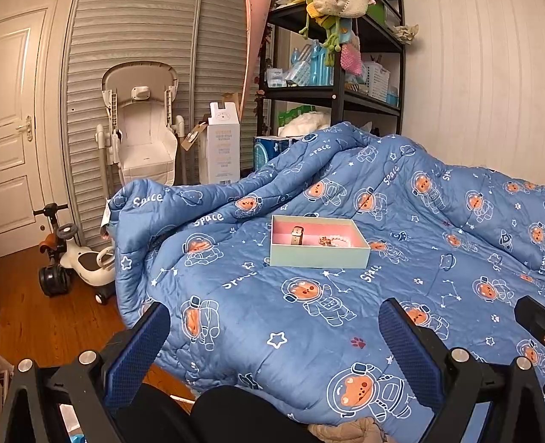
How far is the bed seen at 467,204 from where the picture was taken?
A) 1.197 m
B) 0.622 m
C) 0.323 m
B

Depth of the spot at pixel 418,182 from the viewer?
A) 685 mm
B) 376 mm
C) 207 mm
A

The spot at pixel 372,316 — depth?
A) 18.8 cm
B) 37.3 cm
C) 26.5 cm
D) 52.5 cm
B

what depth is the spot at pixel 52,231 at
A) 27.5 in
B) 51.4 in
B

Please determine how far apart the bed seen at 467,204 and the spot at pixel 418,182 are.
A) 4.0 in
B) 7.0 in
B

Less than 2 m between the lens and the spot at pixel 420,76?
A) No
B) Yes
B

